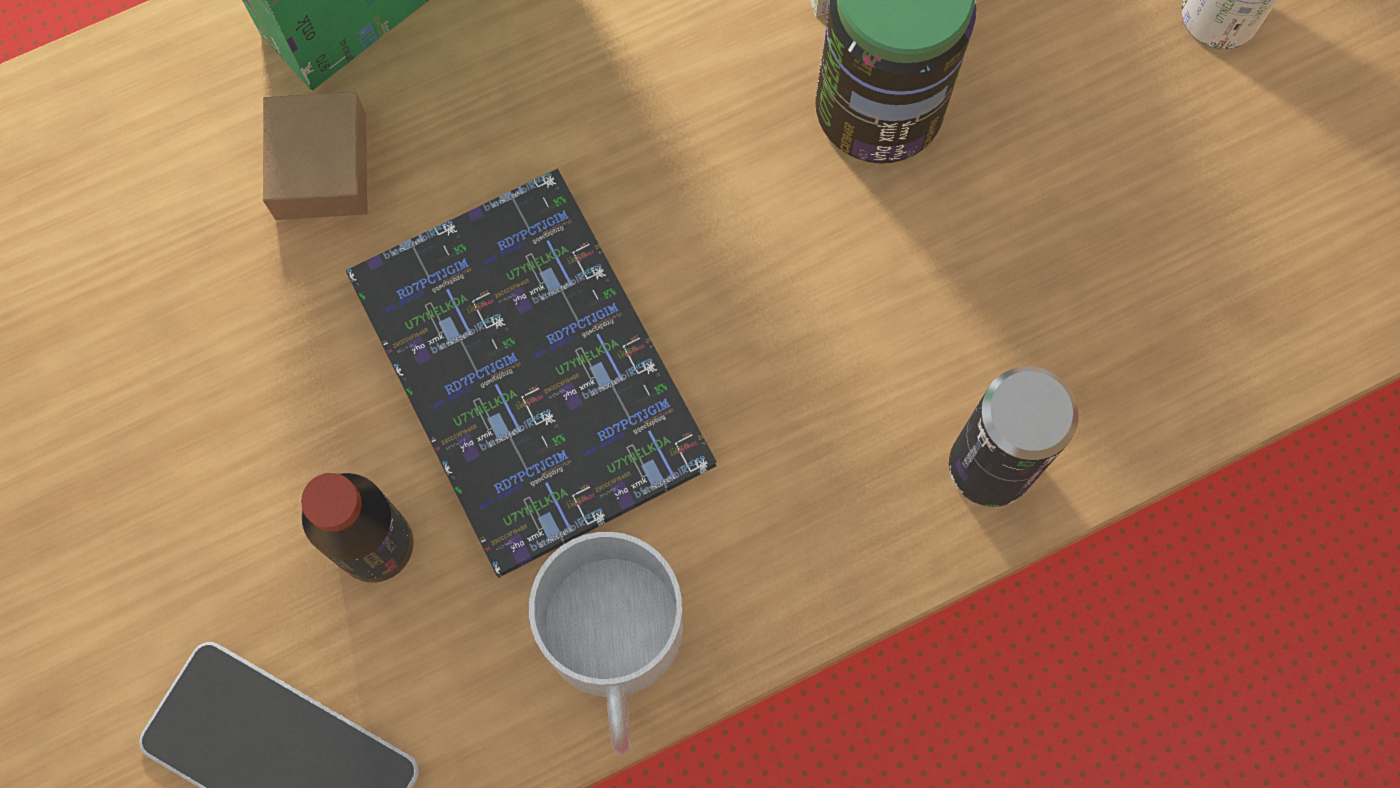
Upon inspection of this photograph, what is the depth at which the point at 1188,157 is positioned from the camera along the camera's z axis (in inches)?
42.85

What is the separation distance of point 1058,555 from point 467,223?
0.809 metres

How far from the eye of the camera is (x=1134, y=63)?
1107 millimetres

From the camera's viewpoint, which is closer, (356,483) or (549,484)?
(356,483)

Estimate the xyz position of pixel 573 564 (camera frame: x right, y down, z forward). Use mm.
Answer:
(-76, 102, 990)

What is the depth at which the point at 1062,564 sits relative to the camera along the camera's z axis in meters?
1.633

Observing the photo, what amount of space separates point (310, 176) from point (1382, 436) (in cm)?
113.6

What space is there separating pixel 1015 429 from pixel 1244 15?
1.165 ft

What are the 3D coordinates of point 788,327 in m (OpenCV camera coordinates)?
(0.057, -0.042, 1.057)

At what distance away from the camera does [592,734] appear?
98.8 centimetres

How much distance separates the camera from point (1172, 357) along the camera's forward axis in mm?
1051

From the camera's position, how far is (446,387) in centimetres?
103.3

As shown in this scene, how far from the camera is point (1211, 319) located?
1.058 meters

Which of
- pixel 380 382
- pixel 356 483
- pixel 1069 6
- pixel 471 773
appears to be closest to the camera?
pixel 356 483

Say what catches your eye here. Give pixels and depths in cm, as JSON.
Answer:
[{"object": "can", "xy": [1013, 436], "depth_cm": 89.9}, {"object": "mug", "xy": [608, 619], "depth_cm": 100.2}]

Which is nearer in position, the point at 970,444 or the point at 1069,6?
the point at 970,444

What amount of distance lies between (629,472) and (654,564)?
0.072 meters

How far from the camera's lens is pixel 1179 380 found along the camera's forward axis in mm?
1047
